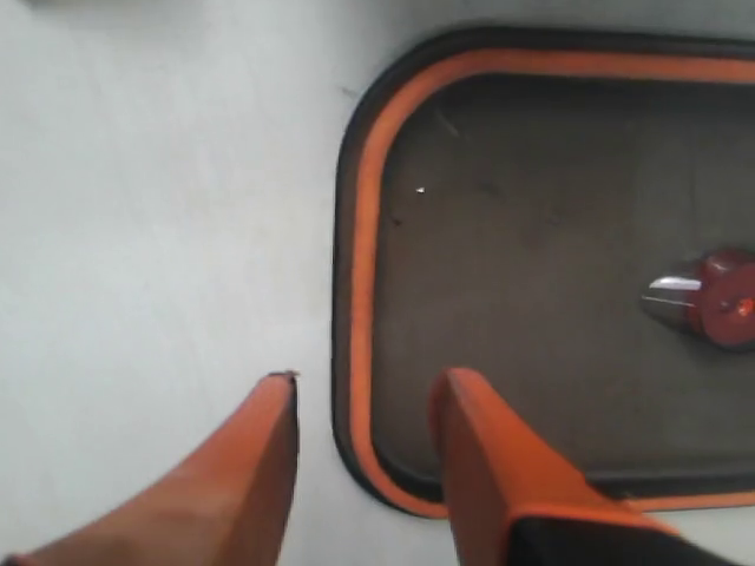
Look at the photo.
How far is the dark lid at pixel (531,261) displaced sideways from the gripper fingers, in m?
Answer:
right: 0.050 meters
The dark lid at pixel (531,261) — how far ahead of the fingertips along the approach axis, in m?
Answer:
about 0.070 meters
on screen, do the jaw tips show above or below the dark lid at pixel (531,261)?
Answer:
below
